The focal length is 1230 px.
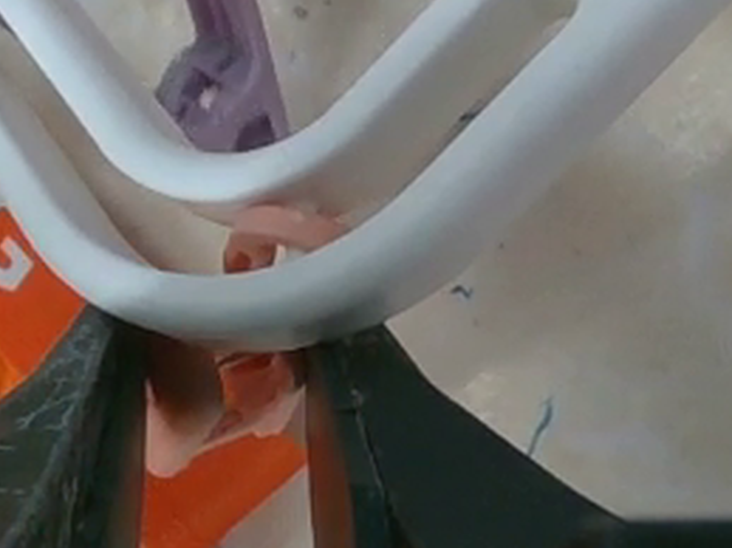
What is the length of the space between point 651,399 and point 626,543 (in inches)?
6.02

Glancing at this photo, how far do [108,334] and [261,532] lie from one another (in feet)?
0.36

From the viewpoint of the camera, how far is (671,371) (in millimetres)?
188

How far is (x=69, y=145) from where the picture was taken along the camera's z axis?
19.3 centimetres

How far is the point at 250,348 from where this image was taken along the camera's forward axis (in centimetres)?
12.1

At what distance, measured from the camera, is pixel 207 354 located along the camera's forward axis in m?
0.13

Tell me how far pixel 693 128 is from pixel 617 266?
0.02 meters

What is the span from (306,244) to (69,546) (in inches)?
1.83

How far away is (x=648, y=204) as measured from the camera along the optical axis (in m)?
0.19

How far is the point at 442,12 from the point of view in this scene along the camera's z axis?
116mm

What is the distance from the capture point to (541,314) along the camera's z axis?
197 millimetres

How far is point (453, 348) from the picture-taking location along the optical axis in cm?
20.4

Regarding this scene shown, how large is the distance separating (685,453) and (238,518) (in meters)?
0.08

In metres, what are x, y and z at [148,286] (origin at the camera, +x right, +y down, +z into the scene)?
(-0.021, 0.001, 0.119)

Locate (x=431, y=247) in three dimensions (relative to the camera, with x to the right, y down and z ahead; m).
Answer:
(0.006, -0.003, 0.113)

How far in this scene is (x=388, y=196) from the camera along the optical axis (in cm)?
12.2

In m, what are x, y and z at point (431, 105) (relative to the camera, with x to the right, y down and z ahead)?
(0.006, -0.016, 0.118)

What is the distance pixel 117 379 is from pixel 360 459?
0.03 meters
